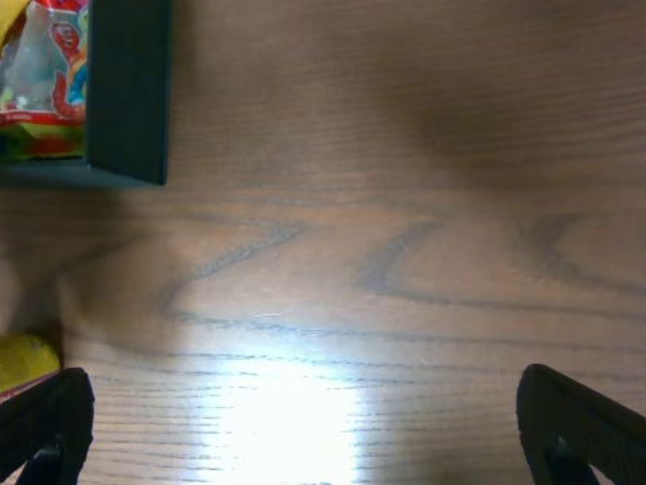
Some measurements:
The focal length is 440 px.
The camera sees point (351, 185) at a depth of 11in.
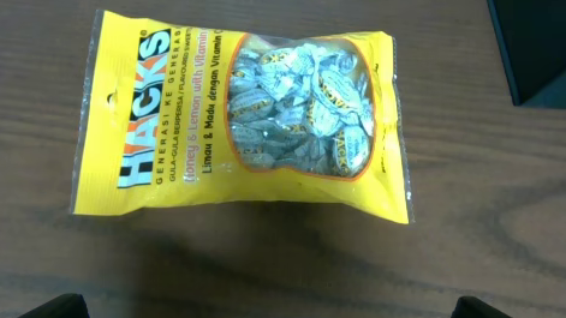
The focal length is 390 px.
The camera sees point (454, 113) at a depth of 10in.
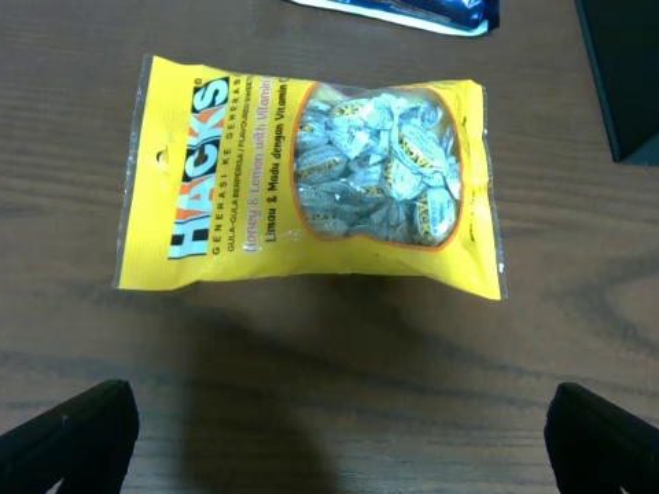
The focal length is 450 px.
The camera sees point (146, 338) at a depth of 8in.
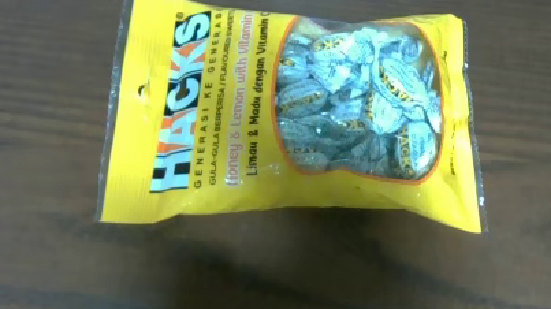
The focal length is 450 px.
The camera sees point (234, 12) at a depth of 8in.
